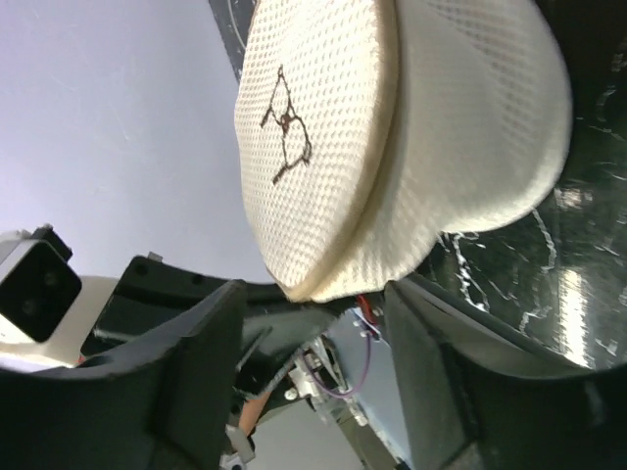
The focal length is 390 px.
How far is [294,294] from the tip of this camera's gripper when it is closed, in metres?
0.03

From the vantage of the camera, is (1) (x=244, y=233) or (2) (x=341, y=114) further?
(1) (x=244, y=233)

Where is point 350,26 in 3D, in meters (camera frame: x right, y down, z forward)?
(0.011, -0.071, 0.128)

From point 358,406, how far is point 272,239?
34.47 inches

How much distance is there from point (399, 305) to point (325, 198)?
0.05 meters

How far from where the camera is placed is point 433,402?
88 millimetres

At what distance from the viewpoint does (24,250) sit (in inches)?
7.34

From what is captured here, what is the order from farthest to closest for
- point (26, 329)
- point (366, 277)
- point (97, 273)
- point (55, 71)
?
1. point (97, 273)
2. point (55, 71)
3. point (26, 329)
4. point (366, 277)

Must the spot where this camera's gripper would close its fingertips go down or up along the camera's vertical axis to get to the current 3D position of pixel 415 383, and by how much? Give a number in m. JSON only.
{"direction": "down", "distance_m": 0.019}

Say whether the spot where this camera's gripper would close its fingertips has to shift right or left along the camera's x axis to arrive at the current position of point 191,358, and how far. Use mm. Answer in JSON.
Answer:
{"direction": "left", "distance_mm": 26}

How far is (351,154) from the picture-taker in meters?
0.13

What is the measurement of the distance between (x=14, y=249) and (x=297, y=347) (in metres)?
0.15

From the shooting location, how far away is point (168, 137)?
26.70 inches

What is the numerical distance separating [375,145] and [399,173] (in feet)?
0.04

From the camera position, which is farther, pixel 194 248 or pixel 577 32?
pixel 194 248

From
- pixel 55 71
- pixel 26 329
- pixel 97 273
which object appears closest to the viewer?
pixel 26 329

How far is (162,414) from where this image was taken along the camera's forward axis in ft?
0.23

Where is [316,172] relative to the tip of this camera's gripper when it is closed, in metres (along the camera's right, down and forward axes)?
(0.002, -0.046, 0.006)

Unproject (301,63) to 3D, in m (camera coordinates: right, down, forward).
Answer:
(-0.007, -0.075, 0.162)

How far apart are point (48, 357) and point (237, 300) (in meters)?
0.13

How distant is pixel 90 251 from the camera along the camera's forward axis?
0.69 metres

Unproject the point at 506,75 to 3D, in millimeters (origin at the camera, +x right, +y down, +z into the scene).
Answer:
(72, -62, 144)

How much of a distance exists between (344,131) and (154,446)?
0.11m

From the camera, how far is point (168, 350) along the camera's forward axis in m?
0.08

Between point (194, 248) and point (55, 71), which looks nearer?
point (55, 71)

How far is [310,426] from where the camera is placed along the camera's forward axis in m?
2.70

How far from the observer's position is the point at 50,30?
576 millimetres
